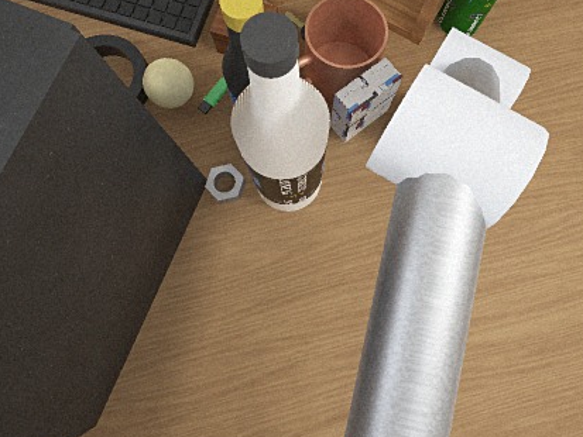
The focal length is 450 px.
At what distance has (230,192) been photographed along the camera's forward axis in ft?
1.644

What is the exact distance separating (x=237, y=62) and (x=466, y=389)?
40.3cm

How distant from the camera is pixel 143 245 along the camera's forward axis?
413mm

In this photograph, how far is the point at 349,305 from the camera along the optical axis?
49.8 cm

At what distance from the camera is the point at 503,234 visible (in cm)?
50.5

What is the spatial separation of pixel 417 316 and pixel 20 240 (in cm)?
21.0

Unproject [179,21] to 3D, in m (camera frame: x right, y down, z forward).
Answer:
(-0.137, -0.243, 0.541)

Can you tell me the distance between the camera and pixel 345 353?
1.610 feet

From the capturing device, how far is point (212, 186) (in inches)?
19.80

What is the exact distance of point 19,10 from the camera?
0.740 ft

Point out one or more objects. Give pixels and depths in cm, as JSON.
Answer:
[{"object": "nut", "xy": [218, 175], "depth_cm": 51.0}, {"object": "ball", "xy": [168, 82], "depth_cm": 48.9}]

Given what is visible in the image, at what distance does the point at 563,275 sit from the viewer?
1.628 feet

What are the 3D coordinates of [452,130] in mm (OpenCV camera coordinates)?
(80, -44, 218)
